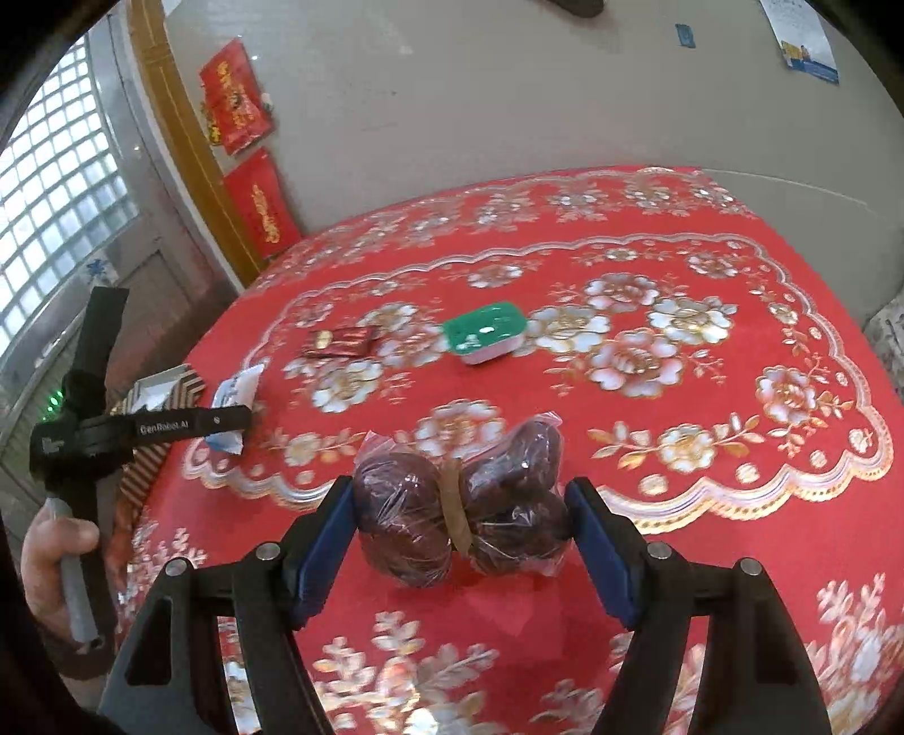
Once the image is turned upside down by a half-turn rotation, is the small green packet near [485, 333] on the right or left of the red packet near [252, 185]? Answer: Left
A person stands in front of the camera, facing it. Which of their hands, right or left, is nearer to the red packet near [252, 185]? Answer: Right
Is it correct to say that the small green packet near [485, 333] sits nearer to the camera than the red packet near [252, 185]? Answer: Yes
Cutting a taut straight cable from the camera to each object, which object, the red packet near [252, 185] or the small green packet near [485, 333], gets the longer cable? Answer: The red packet
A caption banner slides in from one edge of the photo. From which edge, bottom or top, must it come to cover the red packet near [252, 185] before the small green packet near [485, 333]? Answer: Top
